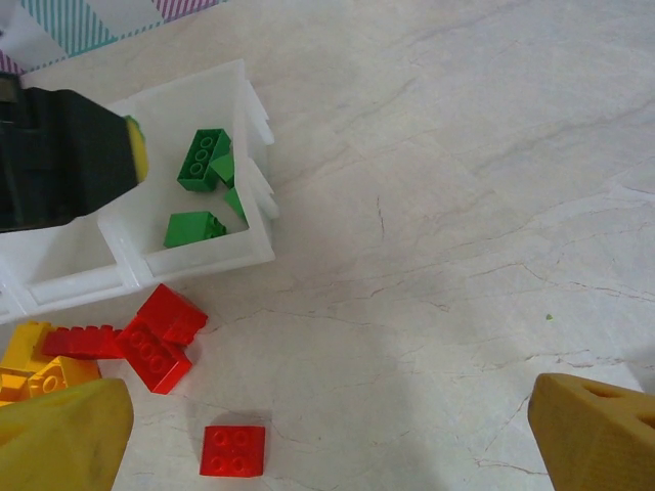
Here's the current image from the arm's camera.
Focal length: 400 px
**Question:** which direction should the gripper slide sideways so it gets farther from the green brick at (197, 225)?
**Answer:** Right.

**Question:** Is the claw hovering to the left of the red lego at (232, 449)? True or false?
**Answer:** False.

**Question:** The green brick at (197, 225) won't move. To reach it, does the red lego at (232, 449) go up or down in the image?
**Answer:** Up.

